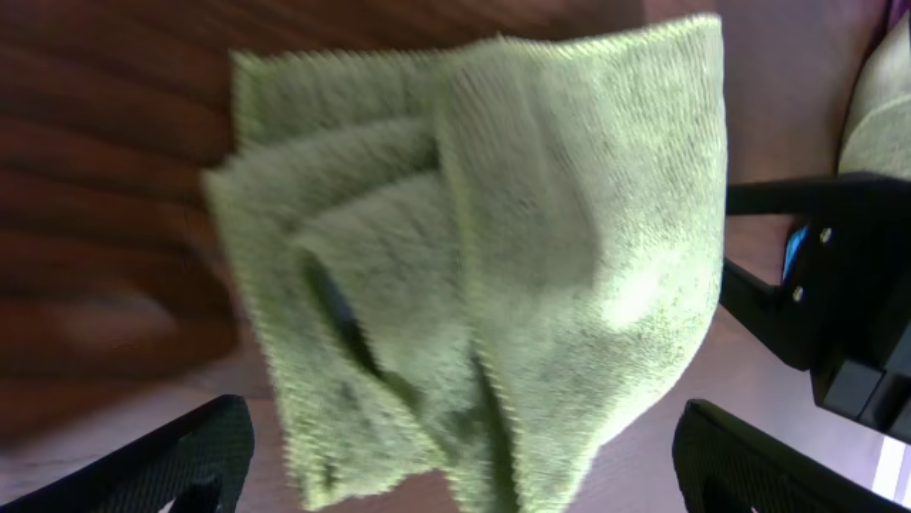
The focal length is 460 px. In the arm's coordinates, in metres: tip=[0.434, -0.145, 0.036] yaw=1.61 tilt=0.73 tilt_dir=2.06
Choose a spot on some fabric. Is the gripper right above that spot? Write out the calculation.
Fabric: at (877, 127)
Where the gripper would land: (393, 381)
Error right in the image ≈ 0.408 m
Error up in the image ≈ 0.091 m
Image right, in the arm's axes = (cos(yaw), sin(yaw)) = (cos(1.61), sin(1.61)) = (-0.039, 0.999)
Image up, in the arm's axes = (-sin(yaw), cos(yaw)) = (-0.999, -0.039)
Move = error right × image right + error up × image up = 0.408 × (-0.039, 0.999) + 0.091 × (-0.999, -0.039) = (-0.107, 0.404) m
Target = tip + move = (0.434, -0.145) + (-0.107, 0.404) = (0.327, 0.259) m
Length of the move = √((-0.107)² + 0.404²) = 0.418 m
Lined up (within 0.02 m)? 0.418 ≥ 0.02, so no
